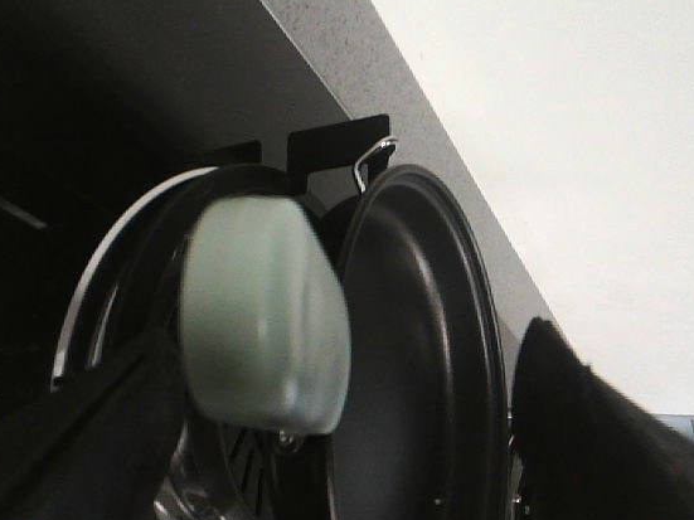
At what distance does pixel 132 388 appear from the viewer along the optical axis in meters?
0.087

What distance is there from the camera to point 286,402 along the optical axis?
0.081 metres

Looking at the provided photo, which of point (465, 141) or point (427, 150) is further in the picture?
point (465, 141)

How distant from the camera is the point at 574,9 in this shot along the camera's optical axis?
1.252 feet

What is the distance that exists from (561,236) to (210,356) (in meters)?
0.611

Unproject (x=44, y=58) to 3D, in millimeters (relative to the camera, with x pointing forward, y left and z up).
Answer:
(195, 94, 63)

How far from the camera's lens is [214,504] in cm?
20.5

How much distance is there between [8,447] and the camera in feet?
0.237

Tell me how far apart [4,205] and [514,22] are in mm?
333

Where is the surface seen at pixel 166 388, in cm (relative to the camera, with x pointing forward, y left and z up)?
(9.8, 2.8, -2.0)

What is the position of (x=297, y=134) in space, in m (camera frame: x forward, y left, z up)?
(0.275, 0.022, 0.056)

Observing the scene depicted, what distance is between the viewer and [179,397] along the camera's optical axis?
0.104 metres

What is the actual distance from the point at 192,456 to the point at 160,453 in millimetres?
106

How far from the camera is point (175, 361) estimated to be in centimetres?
10.0

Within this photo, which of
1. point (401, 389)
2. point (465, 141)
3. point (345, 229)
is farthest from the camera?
point (465, 141)

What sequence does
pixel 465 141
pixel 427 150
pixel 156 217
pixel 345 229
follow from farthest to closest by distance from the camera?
pixel 465 141 → pixel 427 150 → pixel 156 217 → pixel 345 229

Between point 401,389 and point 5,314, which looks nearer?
point 5,314

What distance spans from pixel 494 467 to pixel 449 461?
2.1cm

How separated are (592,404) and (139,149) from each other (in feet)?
0.609

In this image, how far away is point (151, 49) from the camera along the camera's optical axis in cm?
23.5

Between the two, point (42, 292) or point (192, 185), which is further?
point (192, 185)

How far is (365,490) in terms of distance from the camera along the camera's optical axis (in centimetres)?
22.4

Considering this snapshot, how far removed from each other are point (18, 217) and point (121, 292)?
0.118ft
